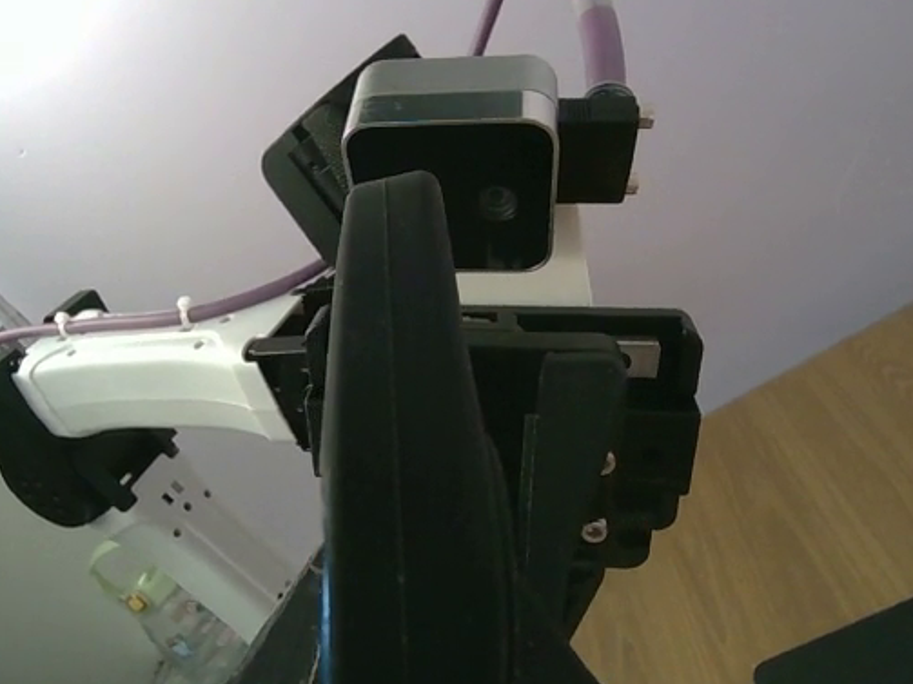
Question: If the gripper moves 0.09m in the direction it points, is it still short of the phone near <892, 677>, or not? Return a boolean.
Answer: True

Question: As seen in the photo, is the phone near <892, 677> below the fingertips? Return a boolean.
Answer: True.

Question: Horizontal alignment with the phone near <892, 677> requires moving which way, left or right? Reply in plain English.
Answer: Should be right.

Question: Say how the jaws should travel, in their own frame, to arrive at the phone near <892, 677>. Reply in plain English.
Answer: It's 0.275m to the right, 0.278m down and 0.199m forward in the gripper's frame.

